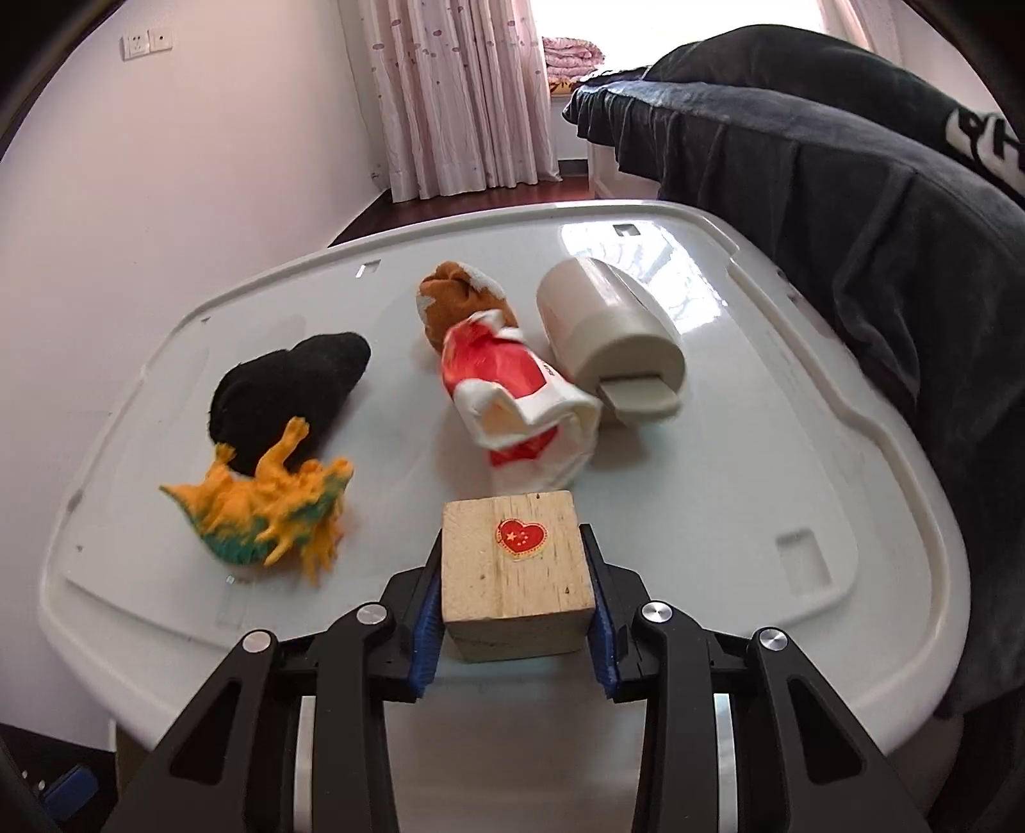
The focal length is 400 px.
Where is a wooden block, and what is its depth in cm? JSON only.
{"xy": [517, 594], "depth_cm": 8.4}
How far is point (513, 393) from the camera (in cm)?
11.8
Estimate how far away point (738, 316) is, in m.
0.20
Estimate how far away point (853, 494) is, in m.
0.12
